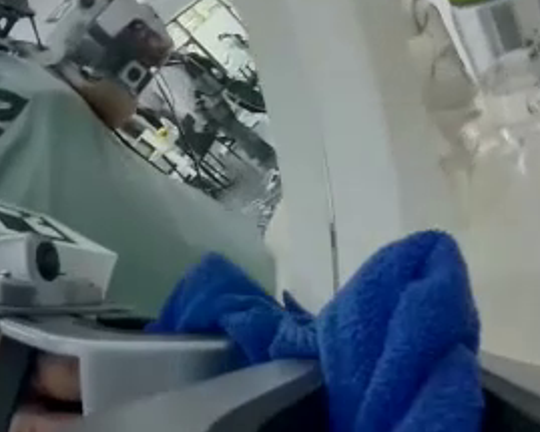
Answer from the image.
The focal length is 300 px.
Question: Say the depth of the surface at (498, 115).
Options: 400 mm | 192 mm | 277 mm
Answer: 192 mm

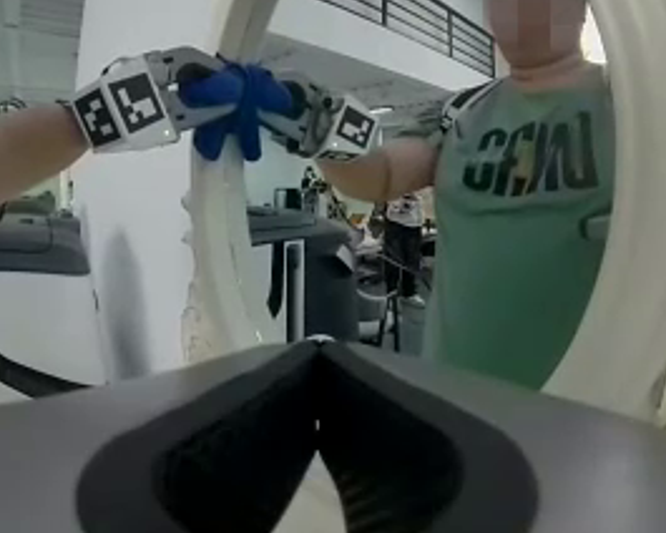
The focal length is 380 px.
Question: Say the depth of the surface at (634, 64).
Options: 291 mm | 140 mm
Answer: 140 mm

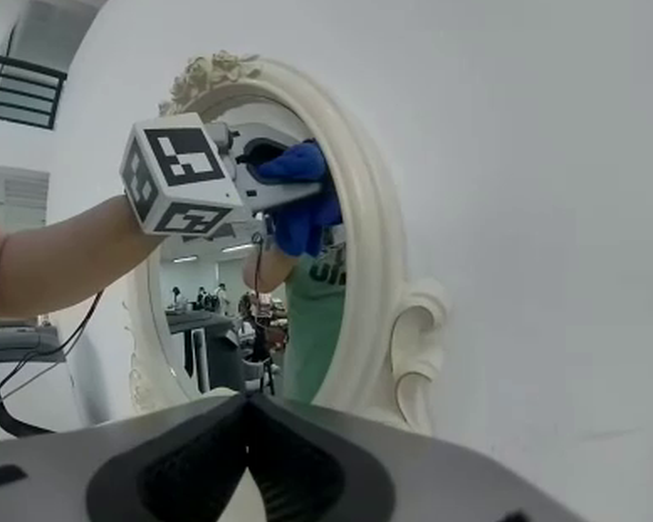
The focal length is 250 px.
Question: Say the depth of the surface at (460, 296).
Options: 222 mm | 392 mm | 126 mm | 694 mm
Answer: 222 mm

